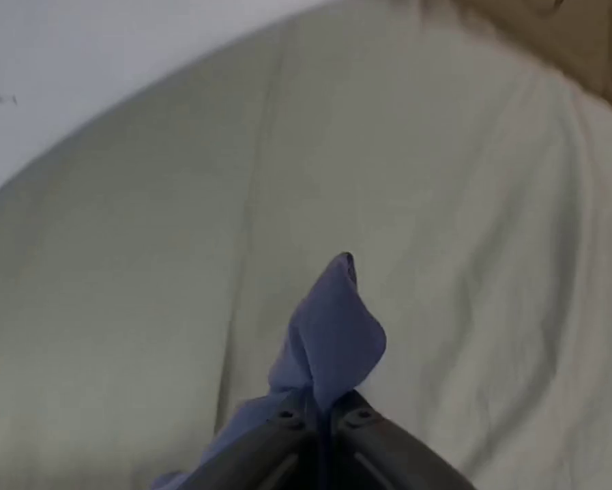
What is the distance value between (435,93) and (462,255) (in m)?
0.21

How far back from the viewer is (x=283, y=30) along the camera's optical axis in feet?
2.14

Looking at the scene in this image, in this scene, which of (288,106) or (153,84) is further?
(153,84)

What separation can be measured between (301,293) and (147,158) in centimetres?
36.4

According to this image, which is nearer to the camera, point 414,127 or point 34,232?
point 414,127

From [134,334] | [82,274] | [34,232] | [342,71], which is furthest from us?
[34,232]

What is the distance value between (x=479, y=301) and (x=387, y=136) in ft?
0.64

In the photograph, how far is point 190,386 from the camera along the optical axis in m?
0.27

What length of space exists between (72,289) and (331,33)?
536mm

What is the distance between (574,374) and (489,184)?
163 millimetres

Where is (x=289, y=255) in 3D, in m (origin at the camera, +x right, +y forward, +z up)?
(-0.013, 0.316, -0.009)

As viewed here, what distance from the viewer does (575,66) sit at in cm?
32.1

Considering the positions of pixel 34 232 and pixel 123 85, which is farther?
pixel 123 85

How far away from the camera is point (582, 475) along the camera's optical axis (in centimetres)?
15.1

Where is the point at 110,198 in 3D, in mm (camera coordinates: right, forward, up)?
(-273, 496, 64)

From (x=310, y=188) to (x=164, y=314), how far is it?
175 millimetres

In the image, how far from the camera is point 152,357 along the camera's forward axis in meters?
0.30

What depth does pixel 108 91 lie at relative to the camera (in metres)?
0.75

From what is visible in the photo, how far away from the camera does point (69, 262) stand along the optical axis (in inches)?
17.48

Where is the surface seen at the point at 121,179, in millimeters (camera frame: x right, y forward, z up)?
(-268, 519, 93)

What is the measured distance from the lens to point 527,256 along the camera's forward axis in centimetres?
24.0

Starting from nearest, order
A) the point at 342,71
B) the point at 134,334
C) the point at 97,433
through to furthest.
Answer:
1. the point at 97,433
2. the point at 134,334
3. the point at 342,71

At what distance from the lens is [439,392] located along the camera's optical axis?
0.21 m
